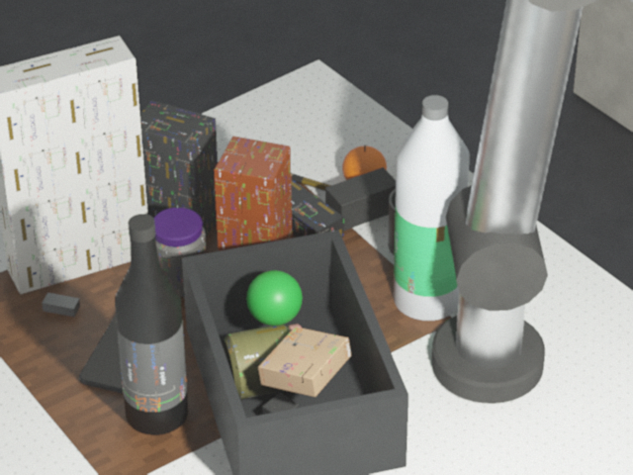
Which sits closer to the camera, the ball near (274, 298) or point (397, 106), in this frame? The ball near (274, 298).
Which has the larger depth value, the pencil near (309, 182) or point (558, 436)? The pencil near (309, 182).
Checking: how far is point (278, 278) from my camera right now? 2.39 meters.
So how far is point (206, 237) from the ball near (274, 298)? 0.30 meters.
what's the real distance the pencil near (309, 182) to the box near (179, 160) 0.24 meters.
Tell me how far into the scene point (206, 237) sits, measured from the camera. 2.65 meters.
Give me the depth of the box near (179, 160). 2.56 meters.
